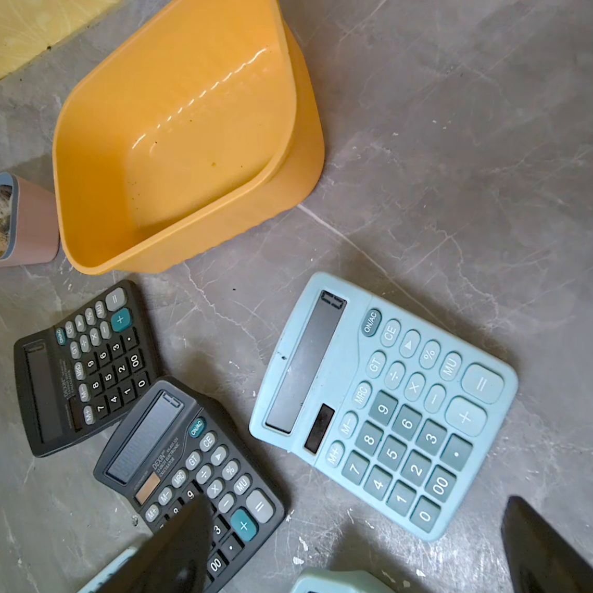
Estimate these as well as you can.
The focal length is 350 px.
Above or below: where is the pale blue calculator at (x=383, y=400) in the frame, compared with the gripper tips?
above

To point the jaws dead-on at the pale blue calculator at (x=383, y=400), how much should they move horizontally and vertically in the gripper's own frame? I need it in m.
right 0.02 meters / down 0.06 meters

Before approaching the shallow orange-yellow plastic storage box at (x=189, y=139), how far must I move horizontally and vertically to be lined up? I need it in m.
left 0.16 meters / up 0.08 meters

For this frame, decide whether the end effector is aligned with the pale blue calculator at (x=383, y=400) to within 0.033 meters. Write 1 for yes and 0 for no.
0

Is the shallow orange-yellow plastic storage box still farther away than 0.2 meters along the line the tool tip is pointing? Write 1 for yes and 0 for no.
1

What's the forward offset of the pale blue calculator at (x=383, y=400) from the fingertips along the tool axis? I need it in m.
approx. 0.12 meters

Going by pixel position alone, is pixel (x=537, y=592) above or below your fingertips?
below

